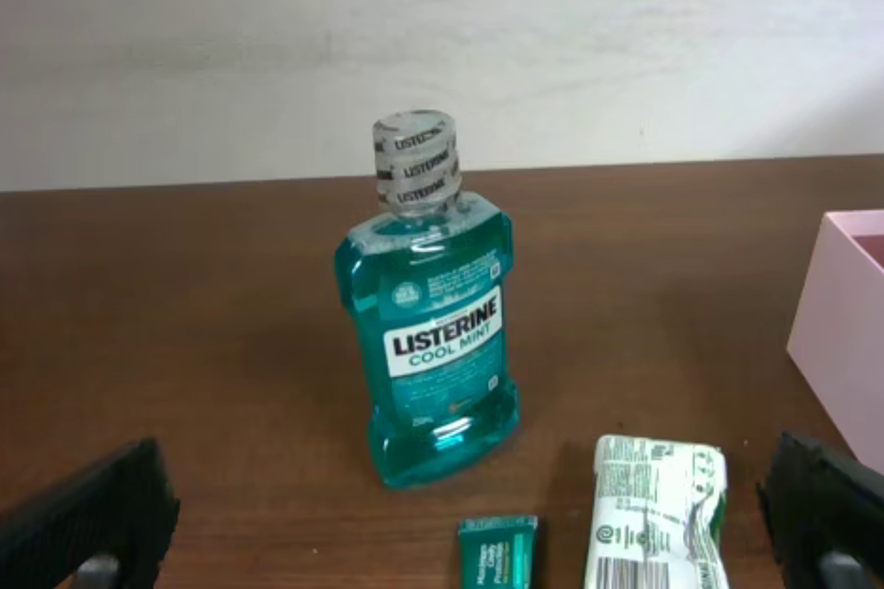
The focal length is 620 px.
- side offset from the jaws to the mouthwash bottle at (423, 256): left: 2 centimetres
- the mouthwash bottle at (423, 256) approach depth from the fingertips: 14 centimetres
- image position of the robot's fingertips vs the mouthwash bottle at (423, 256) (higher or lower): lower
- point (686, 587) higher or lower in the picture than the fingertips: lower
